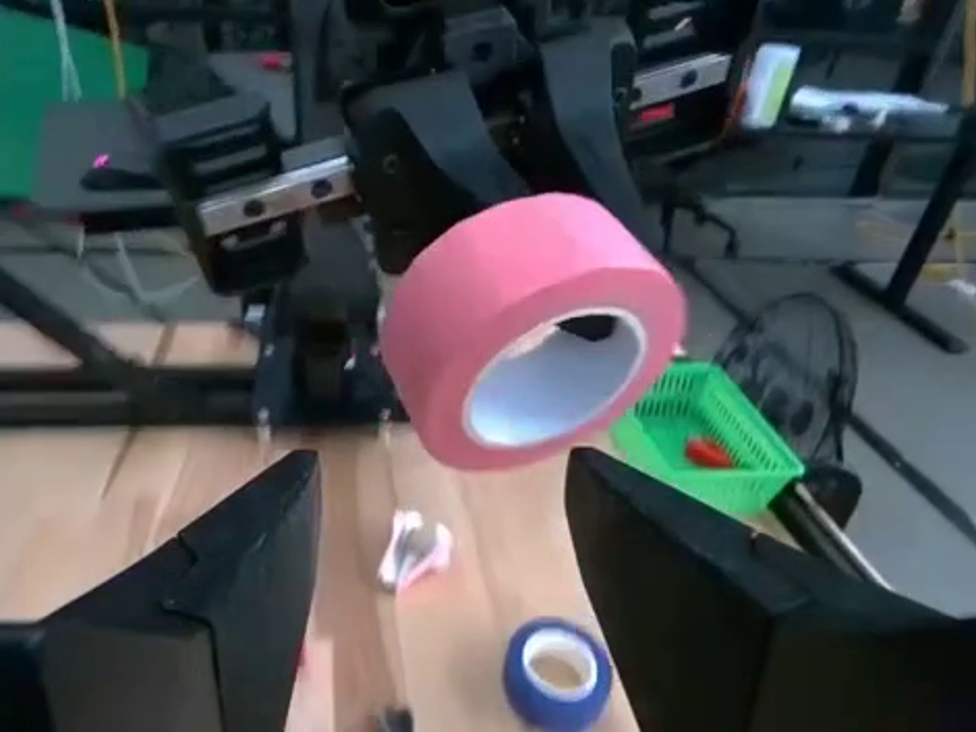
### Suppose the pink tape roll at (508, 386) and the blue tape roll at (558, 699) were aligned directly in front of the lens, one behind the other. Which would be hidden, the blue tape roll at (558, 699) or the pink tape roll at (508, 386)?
The blue tape roll.

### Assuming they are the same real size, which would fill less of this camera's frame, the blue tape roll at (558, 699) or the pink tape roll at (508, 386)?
The blue tape roll.

